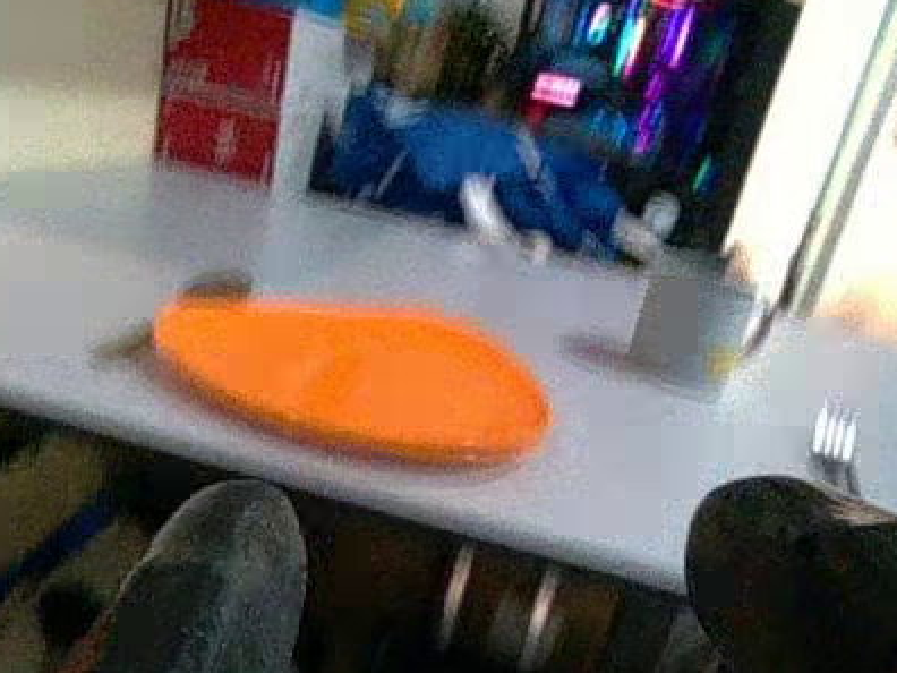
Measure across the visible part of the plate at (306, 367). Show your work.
Real size ≈ 22.1 cm
Opposite edges: (150, 341), (552, 410)
Size in pixels = √((552 − 150)² + (410 − 341)²) = 408 px
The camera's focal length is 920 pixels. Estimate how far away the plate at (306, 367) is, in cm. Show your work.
Depth = focal length × real size / size in pixels = 920 × 22.1 / 408 = 49.8 cm
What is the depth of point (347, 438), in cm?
42.6
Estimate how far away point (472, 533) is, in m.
0.401
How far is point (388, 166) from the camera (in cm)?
112.7
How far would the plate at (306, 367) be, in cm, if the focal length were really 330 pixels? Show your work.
Depth = focal length × real size / size in pixels = 330 × 22.1 / 408 = 17.9 cm
